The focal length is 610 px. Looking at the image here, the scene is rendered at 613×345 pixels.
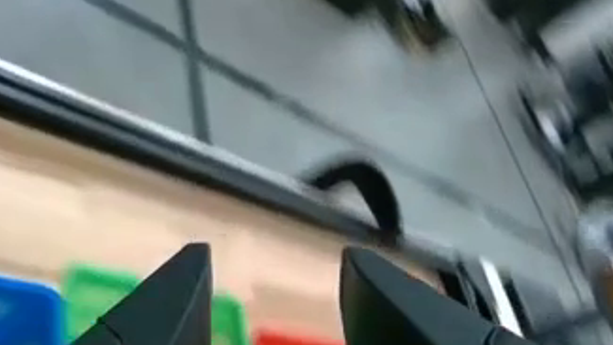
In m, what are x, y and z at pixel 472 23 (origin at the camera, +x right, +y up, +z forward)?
(1.275, 1.166, 4.970)

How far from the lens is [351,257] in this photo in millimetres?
102

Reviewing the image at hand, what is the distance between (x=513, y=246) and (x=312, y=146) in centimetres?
188.5

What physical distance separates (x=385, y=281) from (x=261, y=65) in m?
2.542

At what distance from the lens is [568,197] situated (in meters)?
4.978

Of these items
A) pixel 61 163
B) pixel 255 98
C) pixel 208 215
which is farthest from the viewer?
pixel 255 98

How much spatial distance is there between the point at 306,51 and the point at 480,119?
7.458 feet

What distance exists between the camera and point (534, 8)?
493.8 cm

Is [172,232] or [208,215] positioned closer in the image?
[172,232]

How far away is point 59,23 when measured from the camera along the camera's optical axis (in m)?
1.711

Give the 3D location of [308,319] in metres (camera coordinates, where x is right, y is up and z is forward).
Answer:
(0.000, -0.116, 0.484)

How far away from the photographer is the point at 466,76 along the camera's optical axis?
17.075ft

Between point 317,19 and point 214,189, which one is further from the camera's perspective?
point 317,19

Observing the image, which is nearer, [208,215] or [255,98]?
[208,215]

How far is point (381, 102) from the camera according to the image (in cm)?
345.7

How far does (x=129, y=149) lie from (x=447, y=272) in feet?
1.447

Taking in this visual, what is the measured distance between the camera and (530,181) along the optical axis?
485.9 cm

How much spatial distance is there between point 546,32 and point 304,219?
4.944 metres

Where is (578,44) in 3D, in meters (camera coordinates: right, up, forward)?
(2.028, 0.970, 4.889)

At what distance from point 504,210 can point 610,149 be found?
4.160 feet

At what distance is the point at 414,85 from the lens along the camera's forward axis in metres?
4.011

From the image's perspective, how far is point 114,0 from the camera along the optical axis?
1980mm

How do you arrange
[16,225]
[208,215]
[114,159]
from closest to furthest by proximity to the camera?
1. [16,225]
2. [114,159]
3. [208,215]
